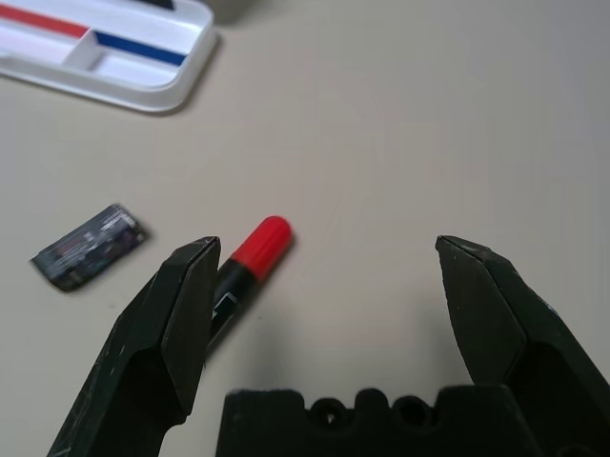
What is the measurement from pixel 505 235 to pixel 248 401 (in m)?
0.190

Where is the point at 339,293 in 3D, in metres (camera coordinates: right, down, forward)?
(0.019, 0.031, 0.178)

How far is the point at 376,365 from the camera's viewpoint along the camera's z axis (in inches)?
6.48

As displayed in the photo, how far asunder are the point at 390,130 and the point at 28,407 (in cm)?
22.1

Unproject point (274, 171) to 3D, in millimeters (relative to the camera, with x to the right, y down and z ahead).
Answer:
(-14, -31, 205)

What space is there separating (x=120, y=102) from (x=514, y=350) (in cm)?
22.1

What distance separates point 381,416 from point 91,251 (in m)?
0.144

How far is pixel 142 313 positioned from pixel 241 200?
0.117 meters

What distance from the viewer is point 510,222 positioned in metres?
0.210

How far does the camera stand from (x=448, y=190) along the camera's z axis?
21.4 cm

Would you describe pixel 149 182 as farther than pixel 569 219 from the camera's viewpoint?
No

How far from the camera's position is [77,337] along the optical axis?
0.154 meters

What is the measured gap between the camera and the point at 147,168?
0.196 meters

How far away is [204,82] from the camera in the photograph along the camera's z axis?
0.754 ft

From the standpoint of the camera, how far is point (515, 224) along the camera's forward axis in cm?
21.0

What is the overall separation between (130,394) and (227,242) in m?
0.113

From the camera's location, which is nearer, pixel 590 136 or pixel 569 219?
pixel 569 219

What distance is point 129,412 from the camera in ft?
0.235

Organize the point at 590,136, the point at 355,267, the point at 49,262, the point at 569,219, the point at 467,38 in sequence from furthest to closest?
the point at 467,38 → the point at 590,136 → the point at 569,219 → the point at 355,267 → the point at 49,262

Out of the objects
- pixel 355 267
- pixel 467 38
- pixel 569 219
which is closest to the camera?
pixel 355 267

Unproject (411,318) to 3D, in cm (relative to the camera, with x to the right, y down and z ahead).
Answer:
(5.2, 4.2, 17.7)

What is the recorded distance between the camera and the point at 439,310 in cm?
18.0

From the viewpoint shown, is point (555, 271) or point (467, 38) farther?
point (467, 38)
